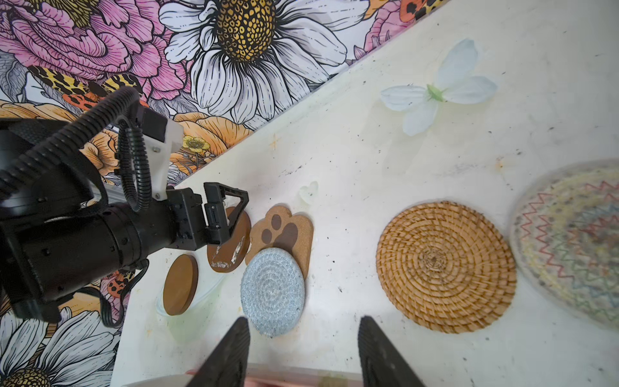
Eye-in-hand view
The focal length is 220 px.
Q: From fingertips to the rattan coaster near <446, 266>, what's the distance?
A: The fingertips are 16.2 centimetres from the rattan coaster near <446, 266>.
Q: Need depth of the grey-blue coaster near <271, 284> from the camera.
A: The camera is 29.1 centimetres from the grey-blue coaster near <271, 284>.
Q: What's the left-right separation from the fingertips to the grey-blue coaster near <271, 284>?
A: Should be 3.9 centimetres left.
Q: how far forward must the claw go to be level with the paw-print coaster near <284, 231>
A: About 20.2 centimetres.
Q: To get my fingers lined up with the paw-print coaster near <284, 231>, which way and how far do I move sideways?
A: Estimate: 2.3 centimetres left.
